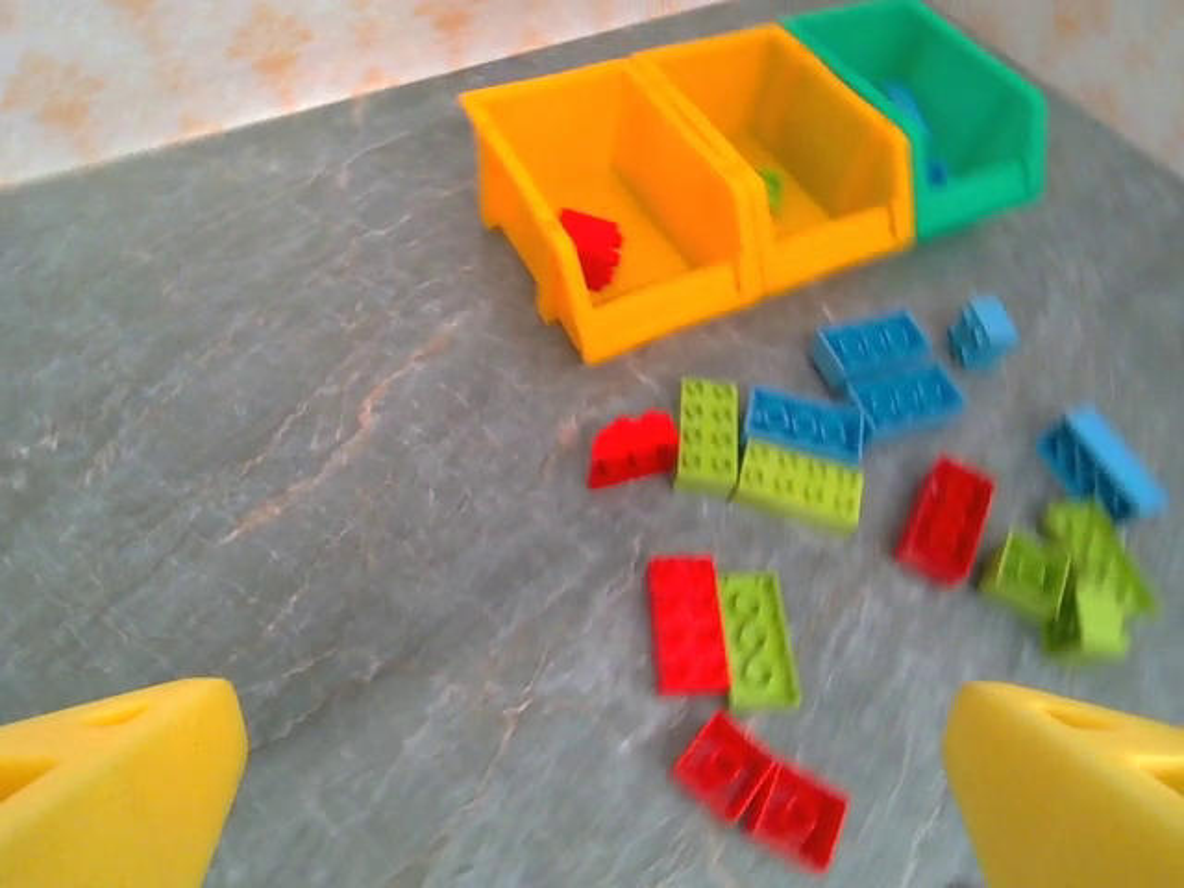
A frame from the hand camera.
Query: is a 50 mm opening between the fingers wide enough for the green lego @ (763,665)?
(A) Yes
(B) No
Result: A
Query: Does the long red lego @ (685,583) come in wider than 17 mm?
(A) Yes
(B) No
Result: A
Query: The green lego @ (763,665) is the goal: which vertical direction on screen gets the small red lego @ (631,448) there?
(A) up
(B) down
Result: B
